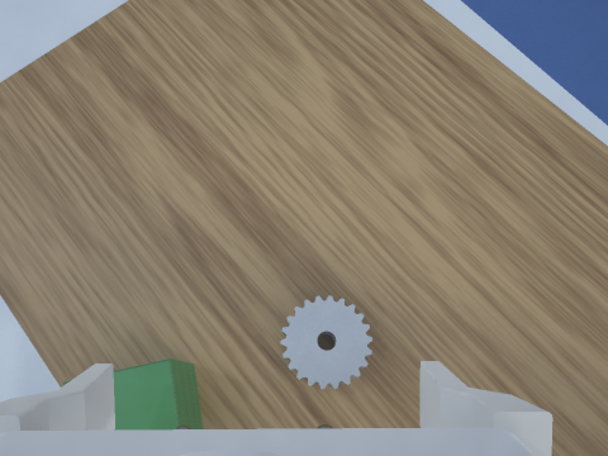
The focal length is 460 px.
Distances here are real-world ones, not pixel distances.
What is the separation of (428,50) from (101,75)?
20.6cm

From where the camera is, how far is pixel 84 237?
253 mm

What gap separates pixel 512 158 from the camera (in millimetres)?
268

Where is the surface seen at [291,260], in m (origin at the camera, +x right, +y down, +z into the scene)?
(-0.007, 0.017, 0.249)

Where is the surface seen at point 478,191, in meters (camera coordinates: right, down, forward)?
(0.097, -0.020, 0.262)

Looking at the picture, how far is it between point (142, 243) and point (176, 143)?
63 millimetres

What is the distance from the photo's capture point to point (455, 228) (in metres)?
0.26

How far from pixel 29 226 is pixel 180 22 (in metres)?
0.16

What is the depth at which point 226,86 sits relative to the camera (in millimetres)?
285

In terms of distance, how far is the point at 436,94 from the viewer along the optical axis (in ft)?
0.93

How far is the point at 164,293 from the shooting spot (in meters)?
0.24

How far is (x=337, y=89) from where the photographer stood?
284mm

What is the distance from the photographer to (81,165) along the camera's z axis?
10.55 inches

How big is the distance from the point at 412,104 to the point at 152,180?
0.525ft
